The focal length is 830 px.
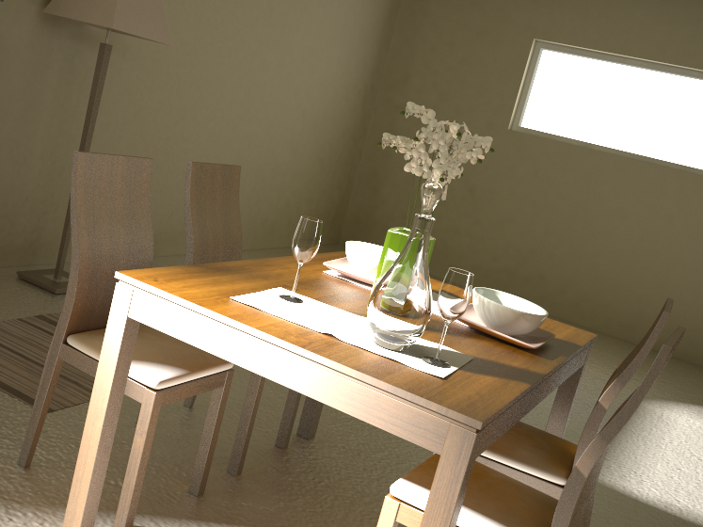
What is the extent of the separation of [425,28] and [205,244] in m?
5.60

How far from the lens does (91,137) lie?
447cm

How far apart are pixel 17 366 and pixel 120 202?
1.12 m

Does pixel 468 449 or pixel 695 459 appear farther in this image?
pixel 695 459

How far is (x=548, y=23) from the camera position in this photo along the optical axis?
24.8ft

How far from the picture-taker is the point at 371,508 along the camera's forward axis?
3001 millimetres

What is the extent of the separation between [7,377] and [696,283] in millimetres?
5797

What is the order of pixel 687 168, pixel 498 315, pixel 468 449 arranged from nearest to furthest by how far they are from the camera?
pixel 468 449, pixel 498 315, pixel 687 168

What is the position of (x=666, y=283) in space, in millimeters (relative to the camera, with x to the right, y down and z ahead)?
(2673, 168, 7273)

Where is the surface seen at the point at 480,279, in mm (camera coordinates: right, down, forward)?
(1209, 152, 7954)

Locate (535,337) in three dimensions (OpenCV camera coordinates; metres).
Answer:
(0.56, 0.23, 2.62)

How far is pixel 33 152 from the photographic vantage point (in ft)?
15.0

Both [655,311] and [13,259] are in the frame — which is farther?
[655,311]

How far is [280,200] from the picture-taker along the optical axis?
23.7 feet

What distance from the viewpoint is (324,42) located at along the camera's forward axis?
705cm

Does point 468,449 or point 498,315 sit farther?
point 498,315

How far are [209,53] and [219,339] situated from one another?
13.5ft

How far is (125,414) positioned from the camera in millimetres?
3198

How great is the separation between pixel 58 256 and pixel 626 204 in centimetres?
491

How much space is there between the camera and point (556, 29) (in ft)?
24.7

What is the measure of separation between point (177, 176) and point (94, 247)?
3.37 metres

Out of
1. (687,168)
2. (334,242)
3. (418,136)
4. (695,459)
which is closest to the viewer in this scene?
(418,136)

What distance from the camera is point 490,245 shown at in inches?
311
